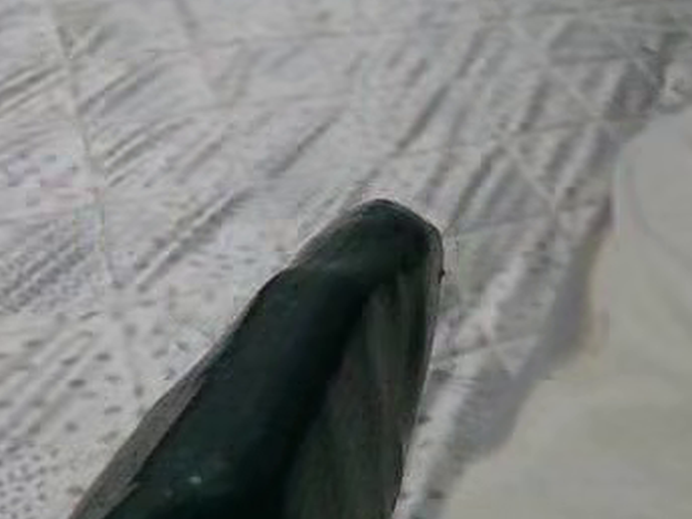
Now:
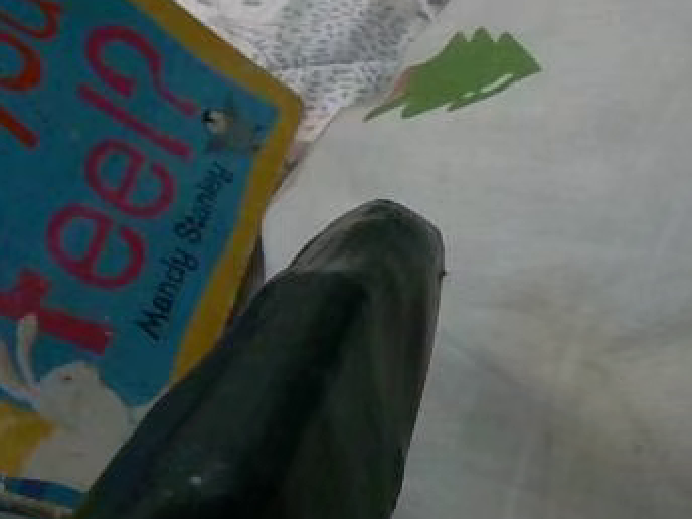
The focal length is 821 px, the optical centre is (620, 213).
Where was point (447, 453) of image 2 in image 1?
out of view
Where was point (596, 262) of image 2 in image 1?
out of view
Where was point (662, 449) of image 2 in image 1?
out of view
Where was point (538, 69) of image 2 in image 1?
out of view
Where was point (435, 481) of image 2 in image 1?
out of view
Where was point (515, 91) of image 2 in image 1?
out of view
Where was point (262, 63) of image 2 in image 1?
out of view
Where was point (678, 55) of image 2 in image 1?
out of view
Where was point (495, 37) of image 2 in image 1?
out of view
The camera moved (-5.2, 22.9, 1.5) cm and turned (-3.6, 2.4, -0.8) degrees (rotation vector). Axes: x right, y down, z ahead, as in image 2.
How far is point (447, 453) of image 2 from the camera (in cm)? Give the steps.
Match in image 1: out of view, so can't triangulate
Depth by eye ~ 16.5 cm
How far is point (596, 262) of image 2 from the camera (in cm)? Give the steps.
Match in image 1: out of view, so can't triangulate
Depth by eye ~ 16.0 cm
